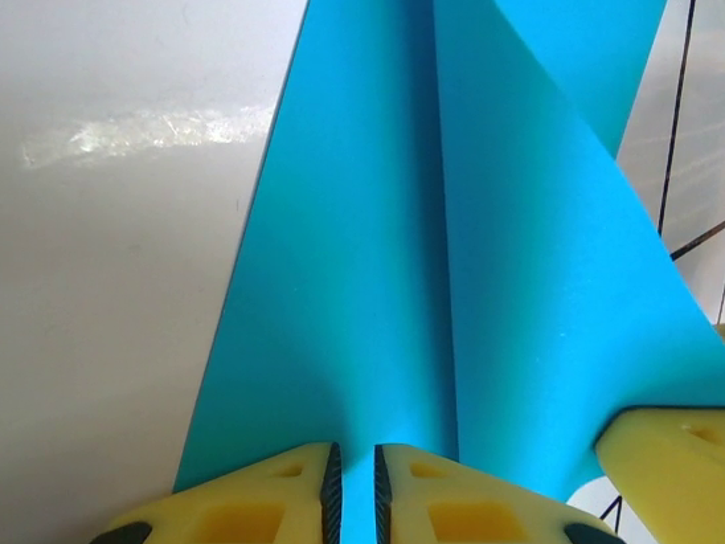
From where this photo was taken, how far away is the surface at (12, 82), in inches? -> Maybe 2.0 inches.
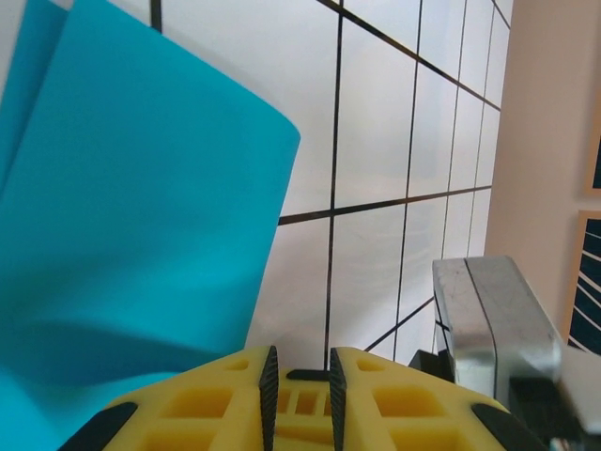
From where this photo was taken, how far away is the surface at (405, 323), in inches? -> Maybe 12.1 inches.
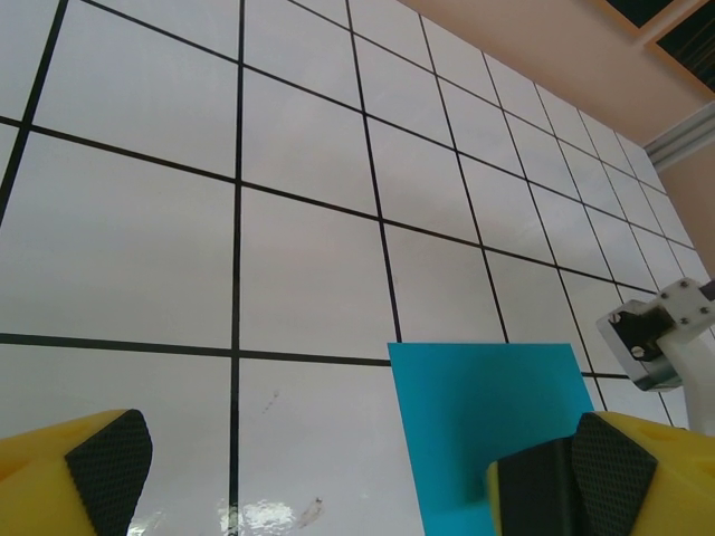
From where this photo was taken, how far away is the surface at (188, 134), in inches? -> Maybe 9.7 inches.
